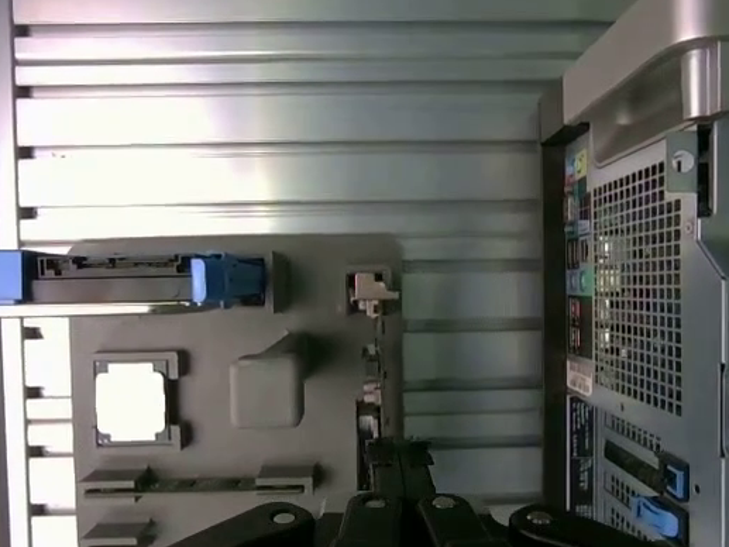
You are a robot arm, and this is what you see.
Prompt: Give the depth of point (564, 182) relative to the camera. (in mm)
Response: About 354 millimeters

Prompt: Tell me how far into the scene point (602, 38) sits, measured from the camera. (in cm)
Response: About 26.8 centimeters

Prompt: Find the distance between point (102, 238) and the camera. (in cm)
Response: About 37.1 centimeters

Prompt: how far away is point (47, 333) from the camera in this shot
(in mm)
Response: About 370 millimeters

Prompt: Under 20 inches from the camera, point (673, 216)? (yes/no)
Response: Yes

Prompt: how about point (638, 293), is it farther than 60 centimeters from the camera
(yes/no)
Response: No

